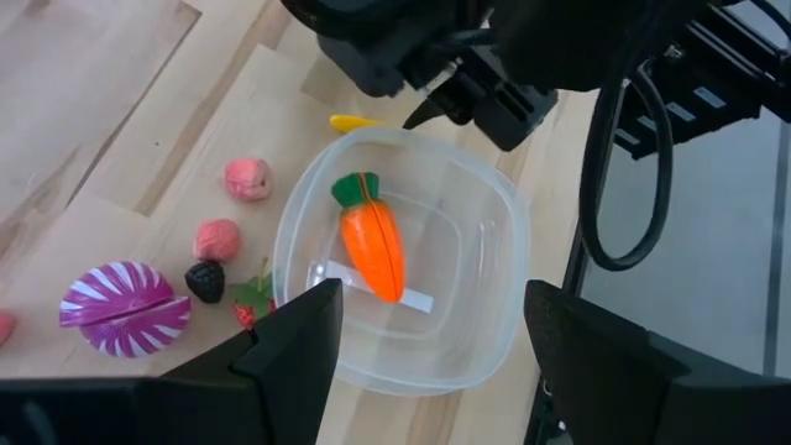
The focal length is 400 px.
From the camera's view, which side of the dark berry should I push, left or right, to slide it toward the orange carrot?
Answer:
Left
In a swap of the dark berry and the orange carrot, is the dark berry's trip across the image toward the left or right?
Answer:
Right
